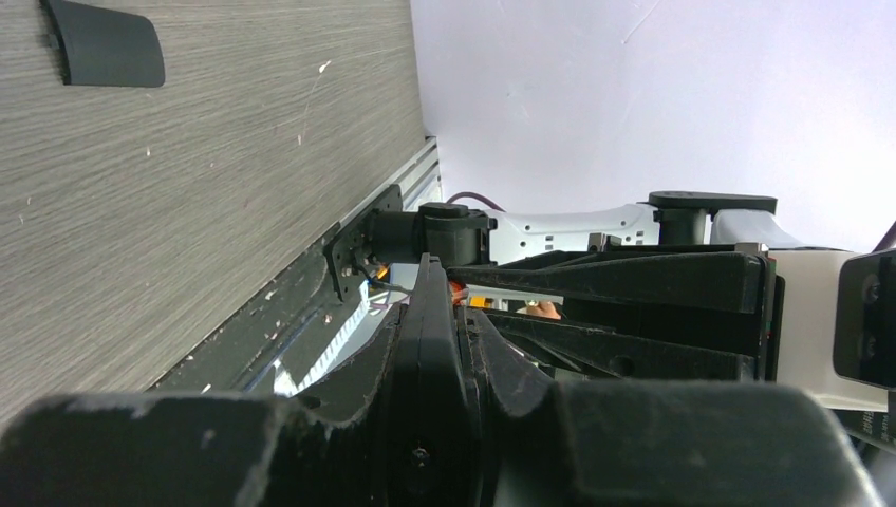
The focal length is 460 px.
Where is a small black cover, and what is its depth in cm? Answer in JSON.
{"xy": [107, 37], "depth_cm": 23.5}
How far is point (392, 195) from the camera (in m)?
0.60
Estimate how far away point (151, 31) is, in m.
0.26
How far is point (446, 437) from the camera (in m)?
0.08
